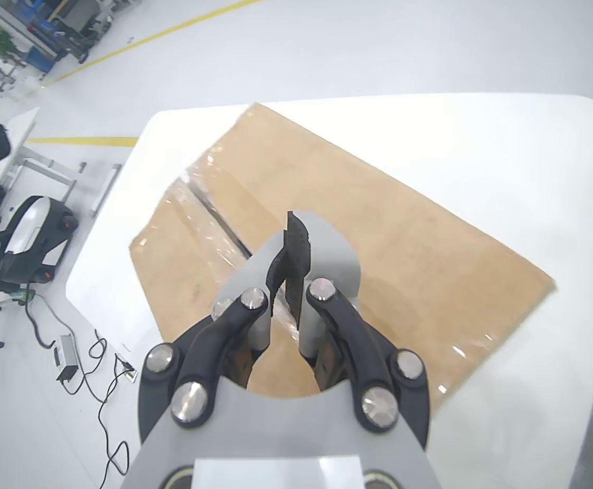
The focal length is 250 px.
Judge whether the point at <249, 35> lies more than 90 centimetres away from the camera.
yes
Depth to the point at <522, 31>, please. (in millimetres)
932 millimetres
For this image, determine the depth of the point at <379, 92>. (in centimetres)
113.2 centimetres
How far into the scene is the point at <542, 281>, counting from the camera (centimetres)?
13.4 centimetres
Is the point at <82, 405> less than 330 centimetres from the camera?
yes
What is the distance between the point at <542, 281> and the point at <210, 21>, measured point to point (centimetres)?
294.8 centimetres
